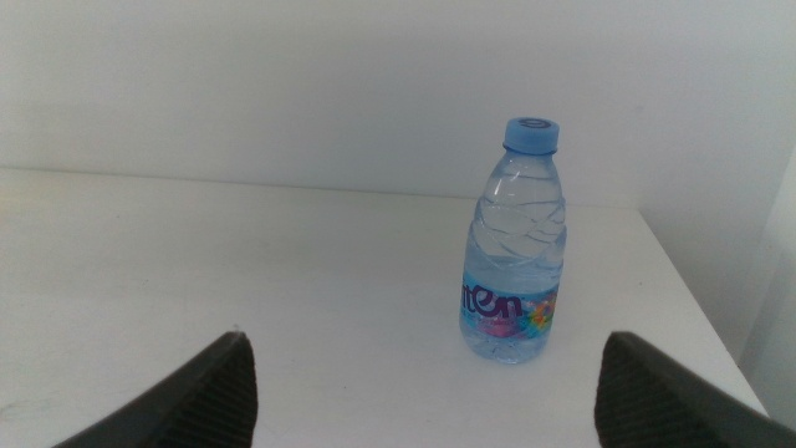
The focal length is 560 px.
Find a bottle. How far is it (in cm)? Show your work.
Location: (518, 229)
Edge pixels: (499, 362), (534, 119)
Apparent size = √((534 - 499)² + (362 - 119)²) = 246 px
Real size ≈ 16.4 cm
Depth = focal length · real size / apparent size = 560 · 16.4 / 246 = 37.3 cm
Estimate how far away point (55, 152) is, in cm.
68.9
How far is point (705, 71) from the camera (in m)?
0.563
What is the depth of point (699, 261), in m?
0.659
